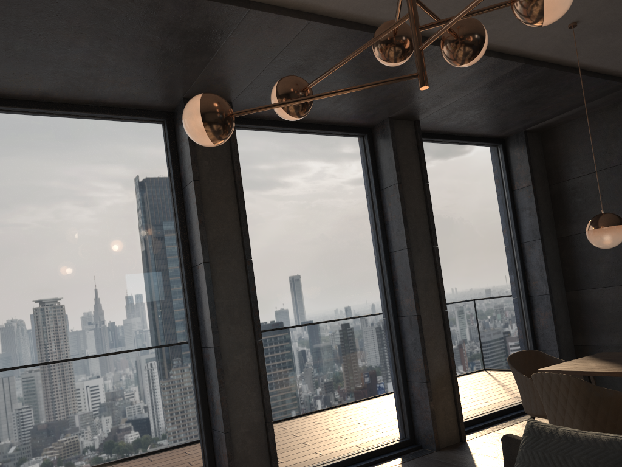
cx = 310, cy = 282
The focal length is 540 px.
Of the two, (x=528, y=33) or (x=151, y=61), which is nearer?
(x=151, y=61)

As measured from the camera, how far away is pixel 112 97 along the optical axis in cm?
371

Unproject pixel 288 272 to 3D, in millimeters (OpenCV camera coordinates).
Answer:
(-191, -89, 4487)

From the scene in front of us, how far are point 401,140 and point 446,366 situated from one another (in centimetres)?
211

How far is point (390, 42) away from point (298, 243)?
2405 millimetres

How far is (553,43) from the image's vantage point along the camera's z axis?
3899 millimetres

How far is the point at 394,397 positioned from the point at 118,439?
2423 mm

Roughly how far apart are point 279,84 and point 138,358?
2.29 meters

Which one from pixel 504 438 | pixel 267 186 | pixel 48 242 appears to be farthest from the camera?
pixel 267 186

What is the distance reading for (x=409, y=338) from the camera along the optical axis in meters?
4.88

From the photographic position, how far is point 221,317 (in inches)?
152

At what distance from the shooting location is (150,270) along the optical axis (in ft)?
12.8

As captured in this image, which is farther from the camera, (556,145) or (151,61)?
(556,145)

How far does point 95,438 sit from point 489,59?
12.6 ft

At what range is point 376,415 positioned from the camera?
4.78 metres

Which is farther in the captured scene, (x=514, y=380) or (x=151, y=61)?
(x=514, y=380)

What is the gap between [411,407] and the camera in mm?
4932

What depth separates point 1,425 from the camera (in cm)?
332

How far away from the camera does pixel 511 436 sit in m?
2.41

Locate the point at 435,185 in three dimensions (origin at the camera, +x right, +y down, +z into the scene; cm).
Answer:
(127, -100, 549)

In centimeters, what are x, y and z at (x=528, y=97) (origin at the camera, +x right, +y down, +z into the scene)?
(196, -167, 483)

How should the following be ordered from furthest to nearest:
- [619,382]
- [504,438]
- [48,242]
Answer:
[619,382], [48,242], [504,438]

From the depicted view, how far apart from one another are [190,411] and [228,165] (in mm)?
1848
